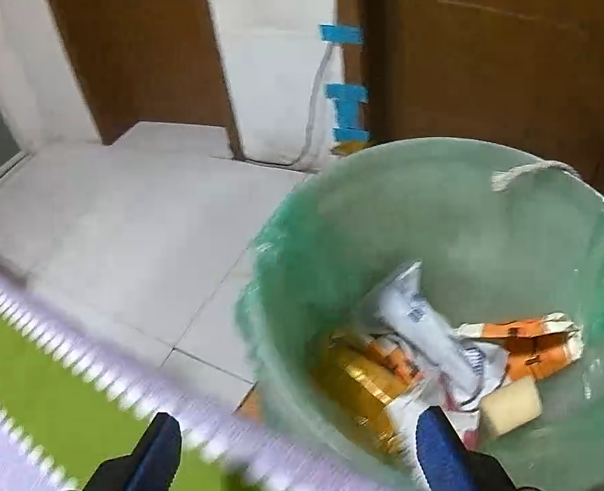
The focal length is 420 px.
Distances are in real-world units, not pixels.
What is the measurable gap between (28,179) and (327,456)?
2343mm

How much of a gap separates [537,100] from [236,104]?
1008mm

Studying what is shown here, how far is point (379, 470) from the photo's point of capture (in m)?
0.126

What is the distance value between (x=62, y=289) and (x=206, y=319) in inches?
22.80

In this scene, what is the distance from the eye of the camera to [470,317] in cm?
33.3

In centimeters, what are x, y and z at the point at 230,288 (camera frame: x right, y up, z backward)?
(-20.2, -11.9, -115.9)

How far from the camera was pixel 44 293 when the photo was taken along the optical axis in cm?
124.5

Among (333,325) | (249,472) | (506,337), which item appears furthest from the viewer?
(333,325)

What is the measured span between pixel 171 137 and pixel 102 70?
513 mm

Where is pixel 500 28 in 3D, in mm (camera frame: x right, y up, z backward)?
(581, 676, -1027)

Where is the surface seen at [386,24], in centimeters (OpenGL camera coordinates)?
(26.2, 72.0, -118.4)

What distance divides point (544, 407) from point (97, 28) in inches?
83.32

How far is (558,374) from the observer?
0.866 ft

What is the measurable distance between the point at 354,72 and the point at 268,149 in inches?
19.37

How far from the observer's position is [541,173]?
0.841ft

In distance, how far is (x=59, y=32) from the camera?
1.479m

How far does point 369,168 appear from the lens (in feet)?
0.900

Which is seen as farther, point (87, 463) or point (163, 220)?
point (163, 220)

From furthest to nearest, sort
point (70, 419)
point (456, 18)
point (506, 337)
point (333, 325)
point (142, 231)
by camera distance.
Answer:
point (142, 231), point (456, 18), point (333, 325), point (506, 337), point (70, 419)

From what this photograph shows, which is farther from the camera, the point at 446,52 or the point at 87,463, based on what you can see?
the point at 446,52

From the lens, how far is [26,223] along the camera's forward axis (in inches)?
62.03

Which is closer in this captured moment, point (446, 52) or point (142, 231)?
point (446, 52)

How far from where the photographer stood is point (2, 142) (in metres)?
1.915
